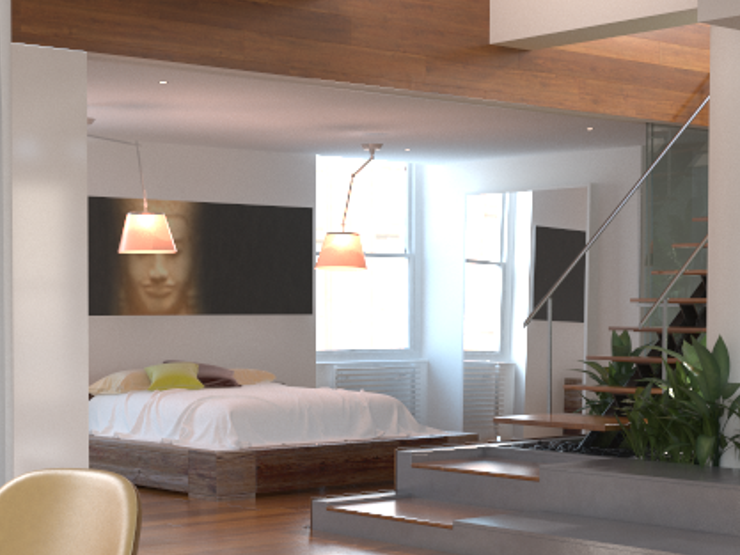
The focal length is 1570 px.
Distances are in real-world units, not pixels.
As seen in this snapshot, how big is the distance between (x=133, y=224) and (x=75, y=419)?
2.64m

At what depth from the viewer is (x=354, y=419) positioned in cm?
1021

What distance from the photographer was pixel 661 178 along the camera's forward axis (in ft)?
32.8

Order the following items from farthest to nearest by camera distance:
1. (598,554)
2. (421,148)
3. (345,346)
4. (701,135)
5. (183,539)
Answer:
(345,346), (421,148), (701,135), (183,539), (598,554)

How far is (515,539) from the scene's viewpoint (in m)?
6.95

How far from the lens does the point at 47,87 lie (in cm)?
686

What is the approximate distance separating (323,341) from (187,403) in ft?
10.5

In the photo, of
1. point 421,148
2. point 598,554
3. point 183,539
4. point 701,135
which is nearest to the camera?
point 598,554

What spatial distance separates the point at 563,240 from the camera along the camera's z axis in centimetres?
1244

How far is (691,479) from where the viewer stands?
7036mm

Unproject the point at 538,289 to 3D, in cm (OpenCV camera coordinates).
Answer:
(133, 10, 1260)

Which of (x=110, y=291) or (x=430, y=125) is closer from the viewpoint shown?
(x=430, y=125)

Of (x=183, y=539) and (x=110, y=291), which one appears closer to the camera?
(x=183, y=539)

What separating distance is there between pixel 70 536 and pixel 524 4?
551 centimetres

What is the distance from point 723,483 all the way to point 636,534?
0.44m

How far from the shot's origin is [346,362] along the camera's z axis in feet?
42.7

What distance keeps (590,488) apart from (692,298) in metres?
2.08

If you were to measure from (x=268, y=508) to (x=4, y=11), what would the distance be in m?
4.52

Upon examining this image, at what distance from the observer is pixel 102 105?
946 cm

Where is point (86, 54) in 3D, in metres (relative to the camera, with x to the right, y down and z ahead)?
(-1.26, -0.99, 7.00)

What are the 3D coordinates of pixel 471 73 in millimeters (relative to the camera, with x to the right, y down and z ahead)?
(543, -1101, 8672)

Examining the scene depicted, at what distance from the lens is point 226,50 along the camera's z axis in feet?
24.7

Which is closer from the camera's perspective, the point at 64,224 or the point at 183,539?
the point at 64,224
